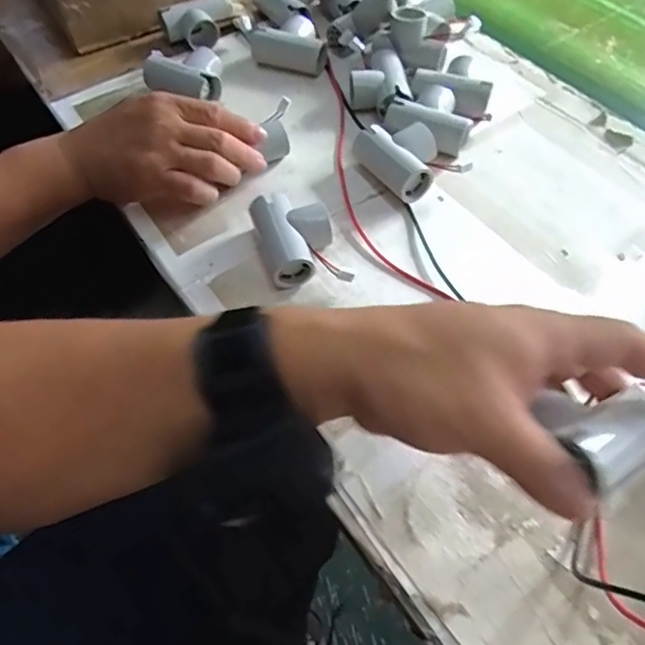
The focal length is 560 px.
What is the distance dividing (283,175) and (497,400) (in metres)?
0.341

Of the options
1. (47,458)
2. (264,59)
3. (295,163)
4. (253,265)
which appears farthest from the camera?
(264,59)

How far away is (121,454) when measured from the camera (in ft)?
0.845

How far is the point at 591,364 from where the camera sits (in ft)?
0.808

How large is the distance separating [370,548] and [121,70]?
0.545m

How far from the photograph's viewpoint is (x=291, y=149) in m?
0.514

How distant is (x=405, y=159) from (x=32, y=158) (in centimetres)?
30.8

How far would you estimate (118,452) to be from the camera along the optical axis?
256mm

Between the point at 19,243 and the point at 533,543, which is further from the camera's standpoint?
the point at 19,243

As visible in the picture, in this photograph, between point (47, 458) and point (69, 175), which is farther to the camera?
point (69, 175)

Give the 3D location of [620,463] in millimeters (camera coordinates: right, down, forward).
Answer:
(130, 61, 244)

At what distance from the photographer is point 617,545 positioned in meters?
0.327

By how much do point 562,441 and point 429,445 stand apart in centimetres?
5.6

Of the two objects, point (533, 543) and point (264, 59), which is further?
point (264, 59)

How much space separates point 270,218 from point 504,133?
25.4cm

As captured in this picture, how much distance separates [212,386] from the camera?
244 mm

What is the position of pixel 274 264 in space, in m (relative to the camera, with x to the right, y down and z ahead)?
(-0.036, -0.043, 0.417)

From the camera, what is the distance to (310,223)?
1.429 feet

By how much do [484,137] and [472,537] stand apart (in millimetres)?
368

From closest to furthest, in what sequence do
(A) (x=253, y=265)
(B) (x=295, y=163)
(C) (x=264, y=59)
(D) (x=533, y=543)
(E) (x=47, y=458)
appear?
(E) (x=47, y=458), (D) (x=533, y=543), (A) (x=253, y=265), (B) (x=295, y=163), (C) (x=264, y=59)

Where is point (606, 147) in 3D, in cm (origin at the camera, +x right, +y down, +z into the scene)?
(26.5, -16.3, 52.2)

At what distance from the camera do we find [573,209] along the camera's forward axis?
482 millimetres

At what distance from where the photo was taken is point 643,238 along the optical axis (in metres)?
0.463
